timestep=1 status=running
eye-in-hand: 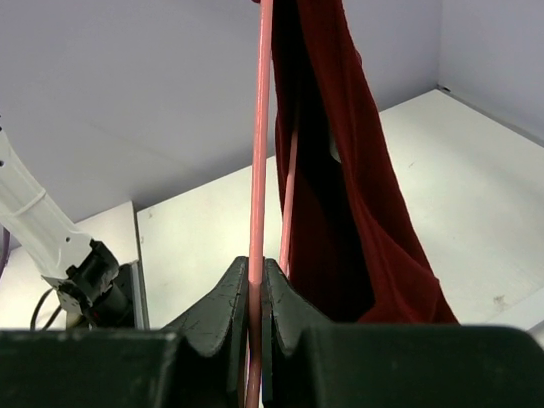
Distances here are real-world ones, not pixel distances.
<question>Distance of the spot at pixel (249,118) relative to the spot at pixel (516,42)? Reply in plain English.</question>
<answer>Somewhere around 48.5cm.</answer>
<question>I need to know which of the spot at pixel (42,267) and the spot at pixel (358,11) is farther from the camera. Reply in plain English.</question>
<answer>The spot at pixel (358,11).</answer>
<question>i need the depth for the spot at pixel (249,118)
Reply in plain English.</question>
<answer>Roughly 80.8cm from the viewpoint.</answer>
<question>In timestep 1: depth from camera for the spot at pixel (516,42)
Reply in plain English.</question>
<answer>Looks like 67.8cm.</answer>
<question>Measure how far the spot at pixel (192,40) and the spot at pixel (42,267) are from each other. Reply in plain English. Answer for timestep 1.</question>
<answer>About 44.3cm apart.</answer>
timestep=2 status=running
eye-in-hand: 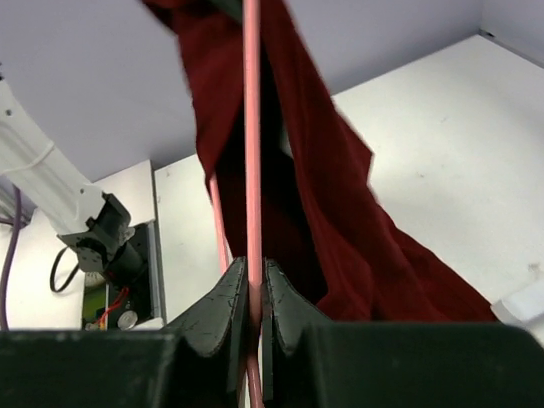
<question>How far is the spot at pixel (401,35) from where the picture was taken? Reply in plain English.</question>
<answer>Depth: 79.0cm.</answer>
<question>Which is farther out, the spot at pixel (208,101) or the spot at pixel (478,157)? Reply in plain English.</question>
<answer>The spot at pixel (478,157) is deeper.</answer>
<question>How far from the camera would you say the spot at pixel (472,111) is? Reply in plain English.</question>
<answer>The depth is 65.2cm.</answer>
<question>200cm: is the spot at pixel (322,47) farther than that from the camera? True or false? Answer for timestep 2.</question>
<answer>false</answer>
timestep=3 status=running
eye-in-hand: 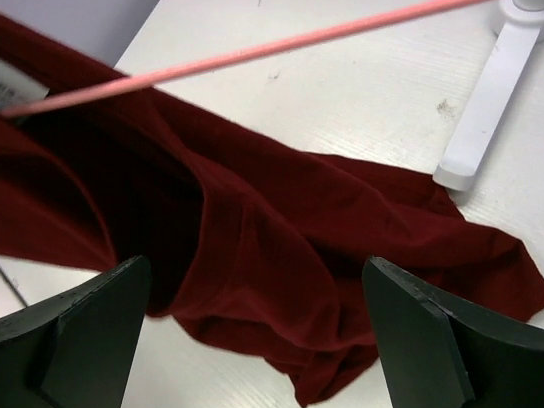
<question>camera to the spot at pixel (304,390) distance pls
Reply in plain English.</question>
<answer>It's 32.1cm away.</answer>
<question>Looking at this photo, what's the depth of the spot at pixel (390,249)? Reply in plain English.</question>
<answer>27.9cm.</answer>
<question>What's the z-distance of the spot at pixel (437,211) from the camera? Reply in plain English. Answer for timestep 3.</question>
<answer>Close to 33.4cm.</answer>
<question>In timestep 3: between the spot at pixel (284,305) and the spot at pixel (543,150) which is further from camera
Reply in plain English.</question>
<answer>The spot at pixel (543,150) is more distant.</answer>
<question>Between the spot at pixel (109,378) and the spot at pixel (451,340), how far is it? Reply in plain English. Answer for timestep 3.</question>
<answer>approx 9.1cm</answer>
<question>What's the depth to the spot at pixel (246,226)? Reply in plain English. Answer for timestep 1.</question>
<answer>About 69.2cm from the camera.</answer>
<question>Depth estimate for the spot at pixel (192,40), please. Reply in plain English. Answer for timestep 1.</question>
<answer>Estimated at 68.3cm.</answer>
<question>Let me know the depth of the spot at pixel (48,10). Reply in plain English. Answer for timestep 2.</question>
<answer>About 59.0cm.</answer>
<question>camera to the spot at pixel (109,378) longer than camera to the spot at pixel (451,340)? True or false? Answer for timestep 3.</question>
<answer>true</answer>
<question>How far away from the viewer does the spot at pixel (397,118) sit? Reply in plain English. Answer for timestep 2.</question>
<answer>It's roughly 69.3cm from the lens.</answer>
